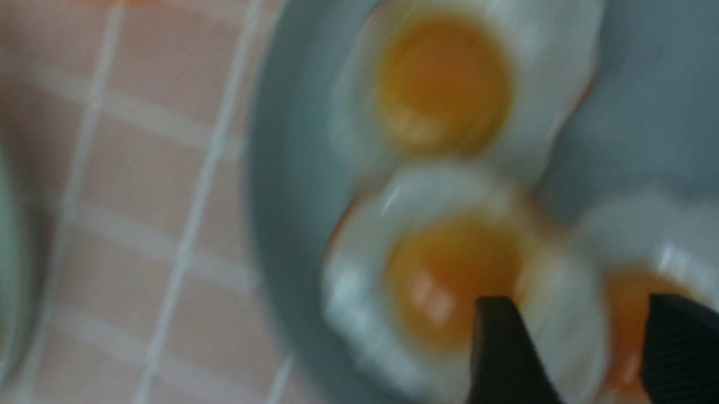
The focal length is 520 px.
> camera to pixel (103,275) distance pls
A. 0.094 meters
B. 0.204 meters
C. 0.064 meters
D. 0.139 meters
B.
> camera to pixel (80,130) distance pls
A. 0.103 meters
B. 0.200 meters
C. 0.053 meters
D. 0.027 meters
B.
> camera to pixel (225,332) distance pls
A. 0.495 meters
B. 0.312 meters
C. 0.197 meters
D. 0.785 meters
C.
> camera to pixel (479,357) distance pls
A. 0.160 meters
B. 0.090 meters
B.
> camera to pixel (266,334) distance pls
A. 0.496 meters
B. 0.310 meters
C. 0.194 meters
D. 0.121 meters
C.
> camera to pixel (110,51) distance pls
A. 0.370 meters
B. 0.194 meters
B.
